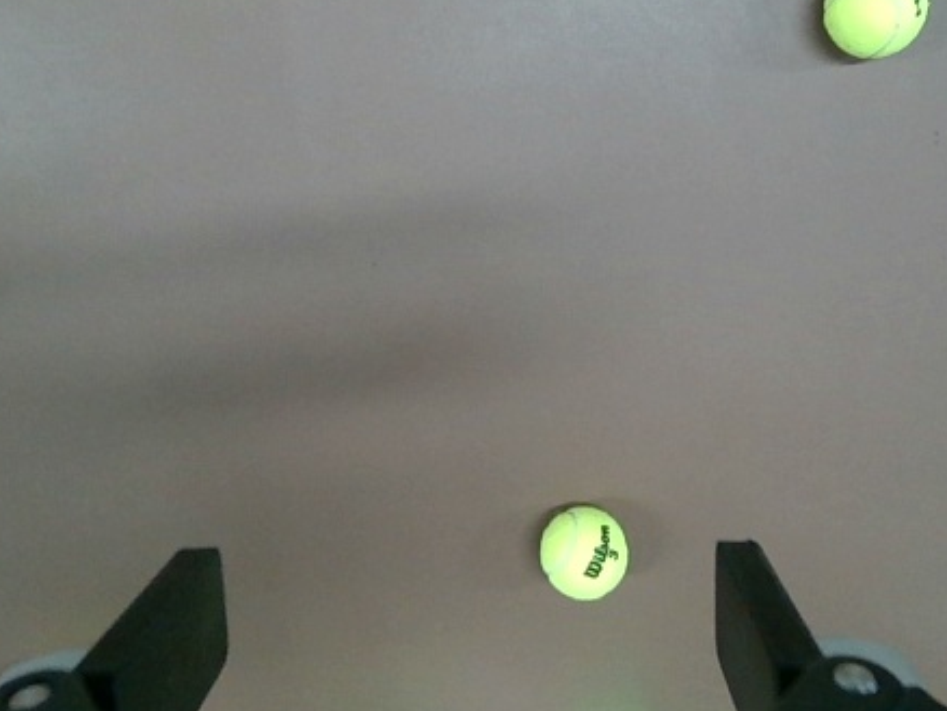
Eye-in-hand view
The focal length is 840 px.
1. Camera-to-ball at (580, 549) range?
~63.1 cm
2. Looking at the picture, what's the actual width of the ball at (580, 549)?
~6.8 cm
